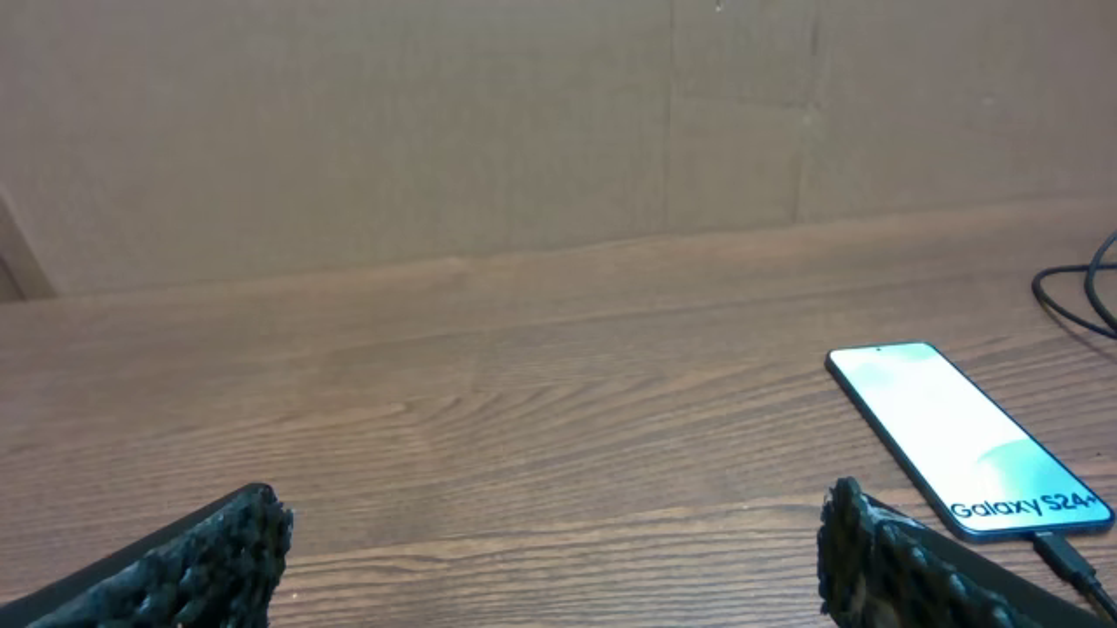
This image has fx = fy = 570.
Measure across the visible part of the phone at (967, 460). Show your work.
True span ≈ 15.4 cm
Endpoints: (845, 349), (1042, 529)
Span in pixels = sqrt((1042 - 845)^2 + (529 - 349)^2) = 267 px
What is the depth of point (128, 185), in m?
0.57
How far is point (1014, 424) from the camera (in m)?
0.33
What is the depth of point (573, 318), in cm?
48.7
